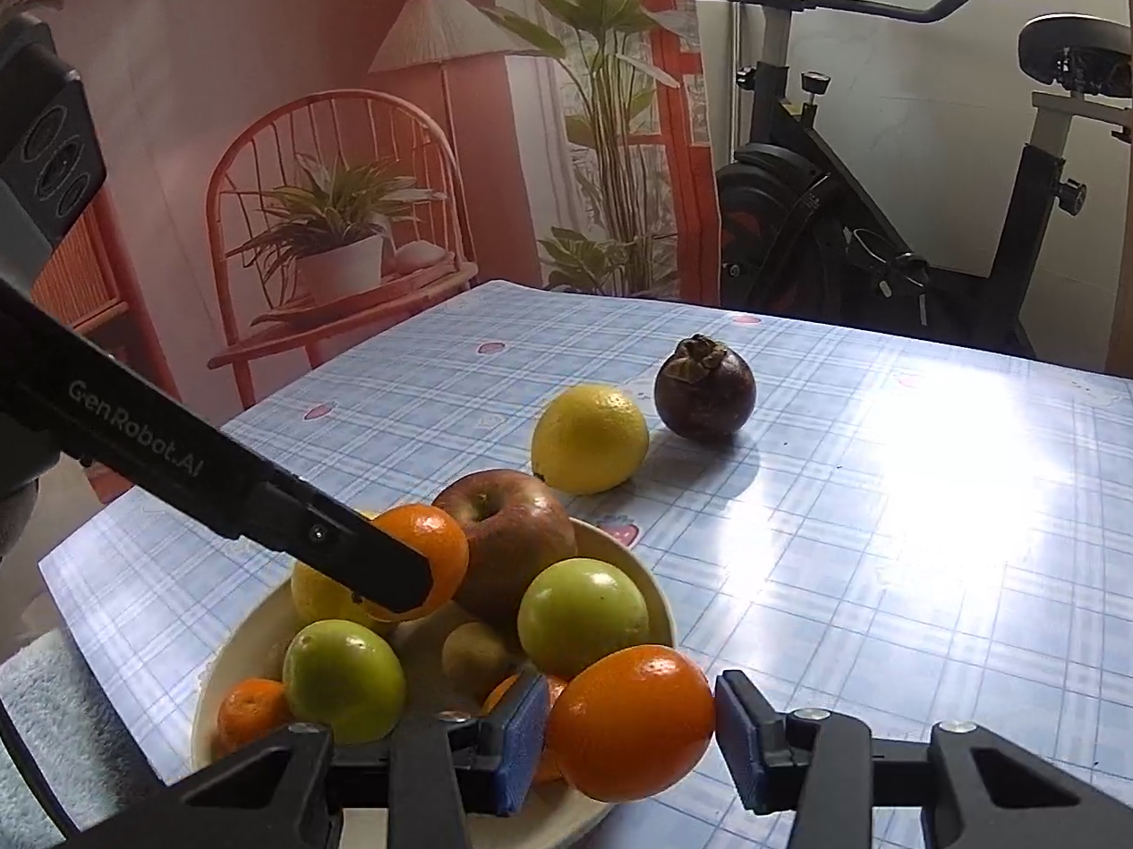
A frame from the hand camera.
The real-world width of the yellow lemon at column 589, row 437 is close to 0.060 m.
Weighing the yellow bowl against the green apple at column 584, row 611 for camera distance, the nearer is the yellow bowl.
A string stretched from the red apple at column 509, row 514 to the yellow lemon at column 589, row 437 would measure 0.093 m.
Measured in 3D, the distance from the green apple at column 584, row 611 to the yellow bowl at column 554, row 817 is 0.070 m.
